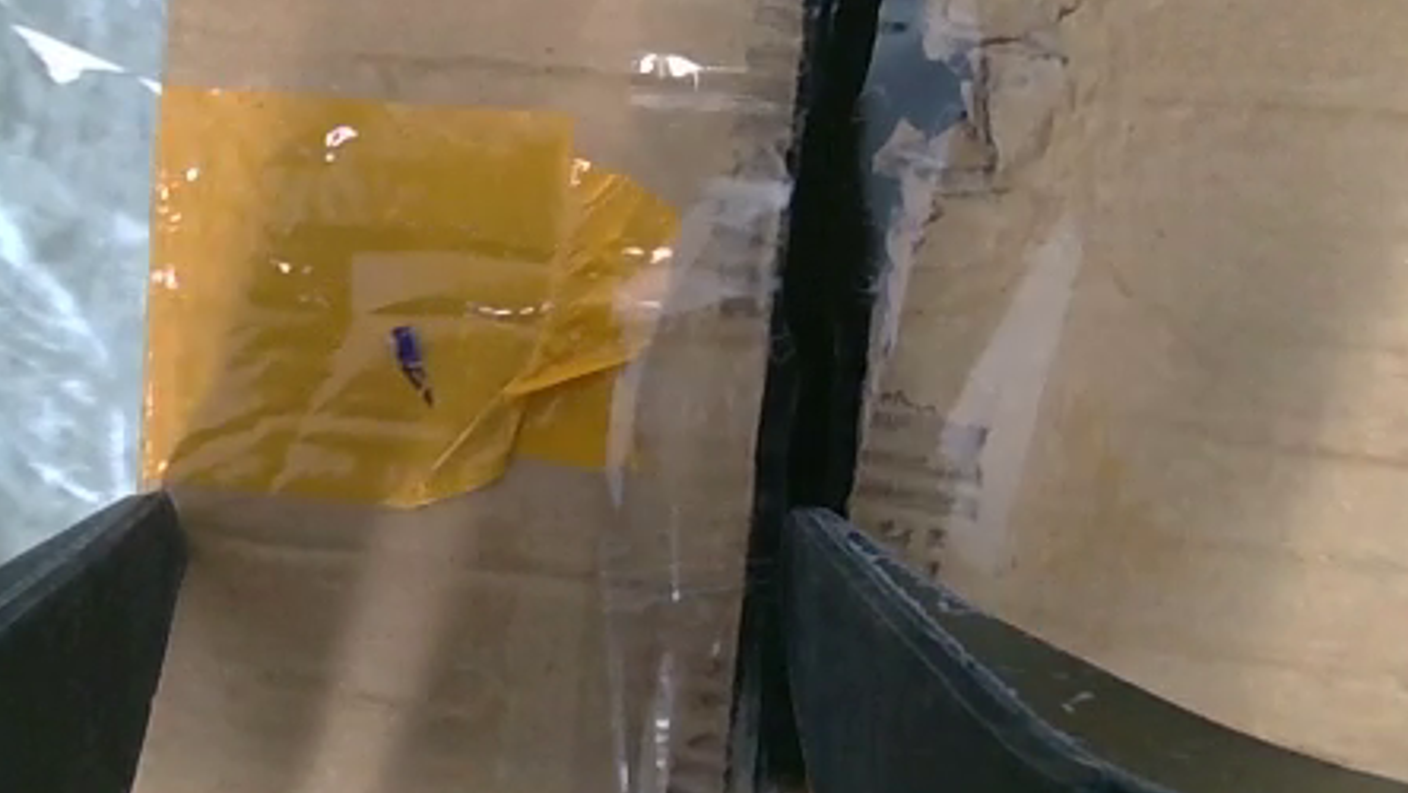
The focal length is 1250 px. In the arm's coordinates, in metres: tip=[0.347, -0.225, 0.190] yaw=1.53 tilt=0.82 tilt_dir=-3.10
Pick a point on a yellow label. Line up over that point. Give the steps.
Yellow label: pixel (391, 283)
Spot straight below the gripper: (476, 532)
Offset right in the picture: about -0.009 m
Offset up in the picture: about 0.030 m
Picture right, in the arm's axes = (cos(yaw), sin(yaw)) = (cos(1.53), sin(1.53)) = (0.041, 0.999)
Picture up, in the arm's axes = (-sin(yaw), cos(yaw)) = (-0.999, 0.041)
Move = offset right * picture right + offset up * picture up = -0.009 * (0.041, 0.999) + 0.030 * (-0.999, 0.041) = (-0.030, -0.008) m
Goal = tip + move = (0.347, -0.225) + (-0.030, -0.008) = (0.317, -0.233) m
Length of the move = sqrt((-0.030)^2 + (-0.008)^2) = 0.031 m
Lined up before the move (within 0.02 m)? 0.031 >= 0.02, so no
